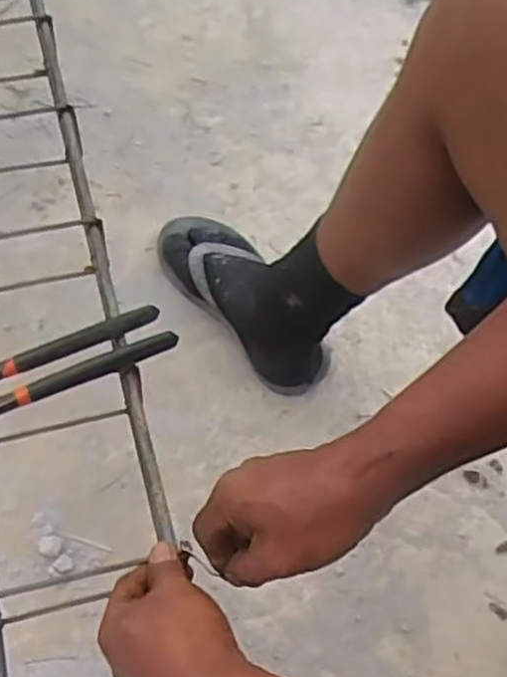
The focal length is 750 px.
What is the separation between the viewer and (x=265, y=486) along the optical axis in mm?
399

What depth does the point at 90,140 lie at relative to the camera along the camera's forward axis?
39.46 inches

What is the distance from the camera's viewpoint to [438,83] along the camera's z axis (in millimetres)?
456

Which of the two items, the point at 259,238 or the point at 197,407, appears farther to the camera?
the point at 259,238

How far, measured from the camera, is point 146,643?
1.269ft

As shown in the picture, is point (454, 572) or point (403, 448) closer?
point (403, 448)

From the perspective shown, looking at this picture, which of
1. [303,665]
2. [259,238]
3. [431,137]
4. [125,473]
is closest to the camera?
[431,137]

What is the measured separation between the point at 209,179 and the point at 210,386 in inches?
12.21

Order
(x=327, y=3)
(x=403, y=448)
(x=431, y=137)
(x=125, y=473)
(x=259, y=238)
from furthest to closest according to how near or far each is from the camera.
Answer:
(x=327, y=3) > (x=259, y=238) > (x=125, y=473) > (x=431, y=137) > (x=403, y=448)

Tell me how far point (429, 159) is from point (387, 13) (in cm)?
79.6

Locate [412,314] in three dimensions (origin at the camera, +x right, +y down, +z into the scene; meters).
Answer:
(0.186, -0.027, 0.900)

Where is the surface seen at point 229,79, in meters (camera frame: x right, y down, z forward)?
(-0.035, -0.356, 1.073)

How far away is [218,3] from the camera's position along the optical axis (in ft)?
3.84

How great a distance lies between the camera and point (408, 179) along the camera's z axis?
52.5 centimetres

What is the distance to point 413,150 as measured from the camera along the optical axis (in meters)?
0.50

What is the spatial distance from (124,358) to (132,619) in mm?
212

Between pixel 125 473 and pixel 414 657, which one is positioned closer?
pixel 414 657

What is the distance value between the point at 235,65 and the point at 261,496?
2.798 ft

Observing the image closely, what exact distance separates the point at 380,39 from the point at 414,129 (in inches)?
29.40

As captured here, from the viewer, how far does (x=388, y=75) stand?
3.707 feet

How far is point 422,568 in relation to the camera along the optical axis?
0.73 m

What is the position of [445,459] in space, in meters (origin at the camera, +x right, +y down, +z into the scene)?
(0.098, 0.062, 0.383)

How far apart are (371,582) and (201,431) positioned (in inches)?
9.14
